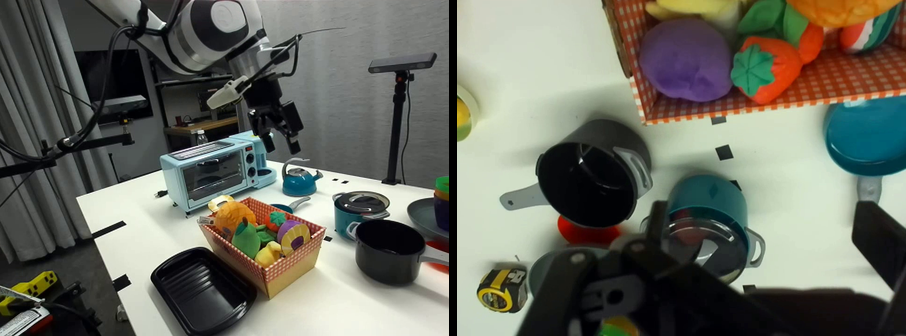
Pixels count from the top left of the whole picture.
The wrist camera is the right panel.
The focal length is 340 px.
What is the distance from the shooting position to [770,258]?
0.507 metres

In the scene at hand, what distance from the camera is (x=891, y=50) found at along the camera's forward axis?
0.310 metres

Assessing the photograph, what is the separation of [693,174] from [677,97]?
0.169 m

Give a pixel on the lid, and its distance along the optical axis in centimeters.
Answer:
(716, 254), 39.4 centimeters

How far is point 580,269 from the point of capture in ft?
0.340

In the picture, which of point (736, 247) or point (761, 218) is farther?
point (761, 218)

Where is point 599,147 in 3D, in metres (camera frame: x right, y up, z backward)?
(-0.083, 0.021, -0.352)

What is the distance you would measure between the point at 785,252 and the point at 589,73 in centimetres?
36.2

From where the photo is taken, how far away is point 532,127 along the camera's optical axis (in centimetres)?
45.4

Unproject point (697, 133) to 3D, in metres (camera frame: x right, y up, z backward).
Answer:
(0.020, 0.042, -0.421)

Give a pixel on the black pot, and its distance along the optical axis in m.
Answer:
[589,184], 0.455 m

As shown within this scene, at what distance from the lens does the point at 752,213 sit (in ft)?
1.541

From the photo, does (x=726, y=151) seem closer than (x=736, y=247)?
No

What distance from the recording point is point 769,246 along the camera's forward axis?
0.496 metres

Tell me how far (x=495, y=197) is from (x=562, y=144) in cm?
23.8

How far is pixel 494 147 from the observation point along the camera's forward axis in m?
0.480

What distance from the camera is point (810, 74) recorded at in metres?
0.309

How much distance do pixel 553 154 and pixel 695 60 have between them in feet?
0.655

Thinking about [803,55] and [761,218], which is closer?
[803,55]
